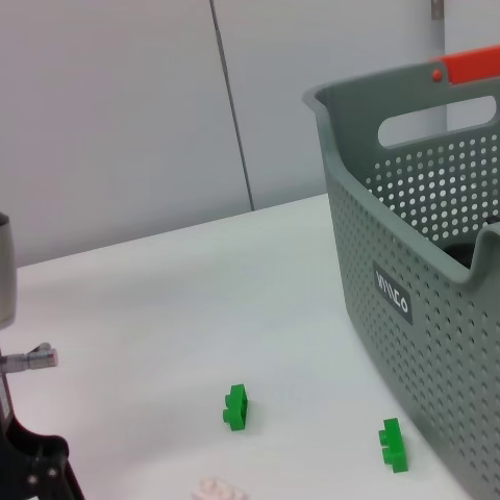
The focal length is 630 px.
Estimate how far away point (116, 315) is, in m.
0.594
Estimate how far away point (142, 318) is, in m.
0.583
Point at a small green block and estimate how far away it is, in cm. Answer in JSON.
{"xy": [235, 414], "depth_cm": 43.5}
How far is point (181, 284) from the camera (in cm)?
62.7
